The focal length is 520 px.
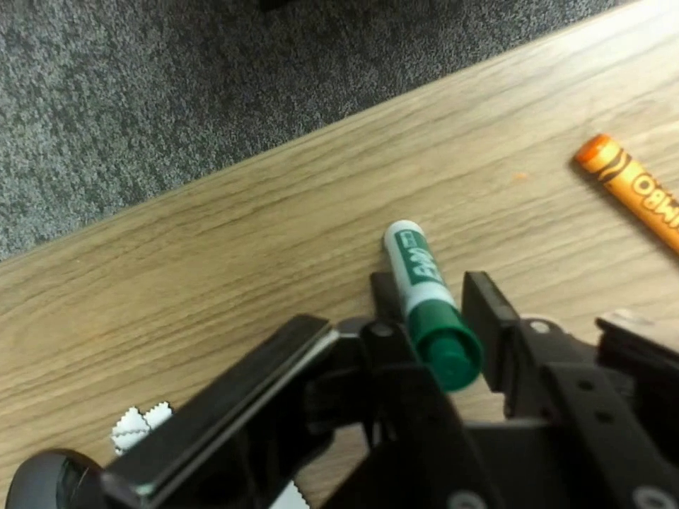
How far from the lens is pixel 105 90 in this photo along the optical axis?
3.517 feet

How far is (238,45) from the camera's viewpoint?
1.002m

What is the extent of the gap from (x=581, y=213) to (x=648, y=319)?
0.059 metres

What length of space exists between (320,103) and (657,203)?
0.853 m

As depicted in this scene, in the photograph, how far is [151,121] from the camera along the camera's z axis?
3.510 ft

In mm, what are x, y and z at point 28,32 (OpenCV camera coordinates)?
(-636, -456, 1072)

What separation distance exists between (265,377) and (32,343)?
26.0cm

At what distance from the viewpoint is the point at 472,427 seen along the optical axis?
0.287 feet

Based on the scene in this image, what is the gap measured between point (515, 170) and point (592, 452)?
17.1 centimetres

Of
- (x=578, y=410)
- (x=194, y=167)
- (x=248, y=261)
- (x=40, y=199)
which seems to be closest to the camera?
(x=578, y=410)

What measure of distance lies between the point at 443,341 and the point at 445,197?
0.127 metres

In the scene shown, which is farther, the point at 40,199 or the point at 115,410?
the point at 40,199

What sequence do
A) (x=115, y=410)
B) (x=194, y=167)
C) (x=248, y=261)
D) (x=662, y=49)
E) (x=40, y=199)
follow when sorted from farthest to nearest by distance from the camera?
(x=40, y=199)
(x=194, y=167)
(x=115, y=410)
(x=248, y=261)
(x=662, y=49)

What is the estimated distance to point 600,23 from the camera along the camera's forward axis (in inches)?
8.38

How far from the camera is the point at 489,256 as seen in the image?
0.796ft

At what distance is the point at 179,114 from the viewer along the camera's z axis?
3.465 feet

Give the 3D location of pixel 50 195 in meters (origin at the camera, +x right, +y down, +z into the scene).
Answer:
(-0.637, -0.130, 1.152)

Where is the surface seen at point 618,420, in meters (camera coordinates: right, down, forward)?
(0.048, 0.028, 0.088)

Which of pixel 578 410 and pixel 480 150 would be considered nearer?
pixel 578 410

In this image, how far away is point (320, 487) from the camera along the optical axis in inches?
4.29

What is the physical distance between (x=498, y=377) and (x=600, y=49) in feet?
0.544

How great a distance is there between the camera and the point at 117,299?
0.943 feet

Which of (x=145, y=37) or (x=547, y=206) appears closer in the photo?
(x=547, y=206)
